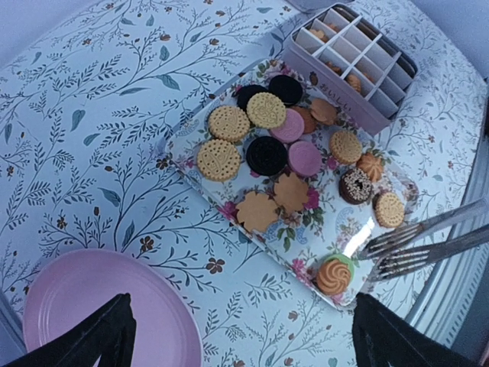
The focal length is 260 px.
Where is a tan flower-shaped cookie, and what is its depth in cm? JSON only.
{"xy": [257, 210], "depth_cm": 27.0}
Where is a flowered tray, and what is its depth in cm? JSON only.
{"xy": [331, 225], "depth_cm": 29.3}
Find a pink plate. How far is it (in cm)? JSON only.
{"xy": [84, 278], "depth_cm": 22.3}
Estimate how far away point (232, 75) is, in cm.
33.4
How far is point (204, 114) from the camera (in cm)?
29.6
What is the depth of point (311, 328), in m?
0.258
